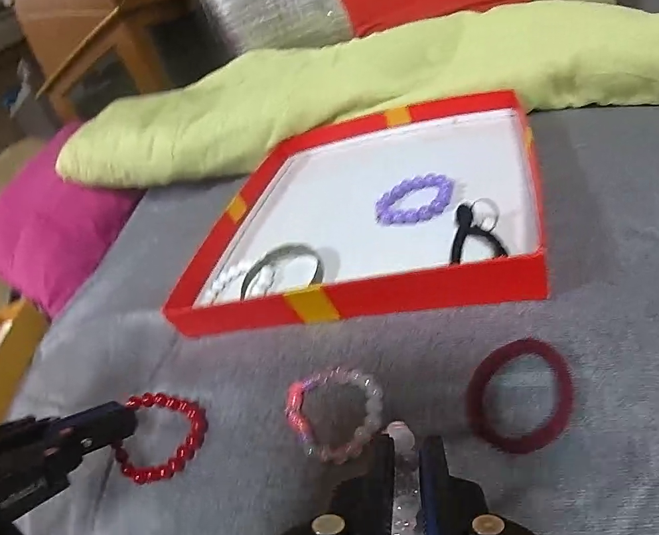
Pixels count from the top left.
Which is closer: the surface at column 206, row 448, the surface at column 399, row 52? The surface at column 206, row 448 is in front.
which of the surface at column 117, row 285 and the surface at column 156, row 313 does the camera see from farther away That's the surface at column 117, row 285.
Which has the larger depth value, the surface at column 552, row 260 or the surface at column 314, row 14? The surface at column 314, row 14 is farther.
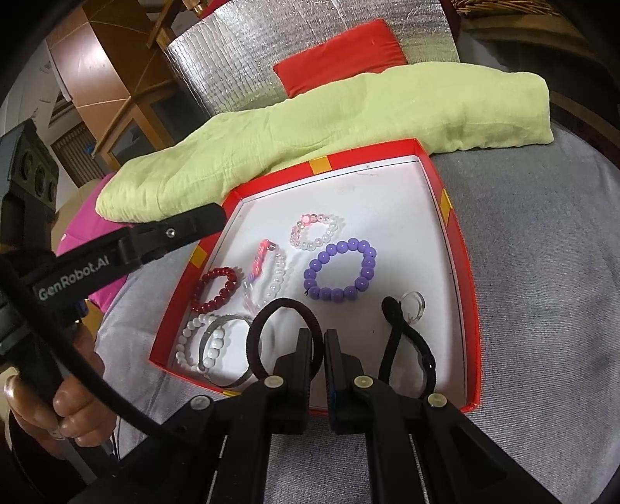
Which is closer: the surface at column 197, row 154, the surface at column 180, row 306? The surface at column 180, row 306 is in front.
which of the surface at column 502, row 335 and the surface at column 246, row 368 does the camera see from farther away That's the surface at column 246, row 368.
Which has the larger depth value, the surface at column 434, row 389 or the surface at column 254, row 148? The surface at column 254, row 148 is farther.
